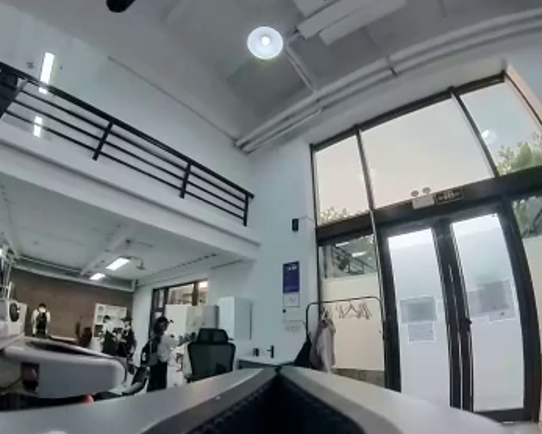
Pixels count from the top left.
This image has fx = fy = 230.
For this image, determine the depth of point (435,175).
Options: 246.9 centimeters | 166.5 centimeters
246.9 centimeters
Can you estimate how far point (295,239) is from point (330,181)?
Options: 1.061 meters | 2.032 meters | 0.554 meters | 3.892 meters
1.061 meters
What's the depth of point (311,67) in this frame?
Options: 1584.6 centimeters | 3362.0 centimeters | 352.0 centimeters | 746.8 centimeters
352.0 centimeters
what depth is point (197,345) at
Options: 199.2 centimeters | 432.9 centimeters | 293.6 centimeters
199.2 centimeters
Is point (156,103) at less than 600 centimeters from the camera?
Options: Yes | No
Yes
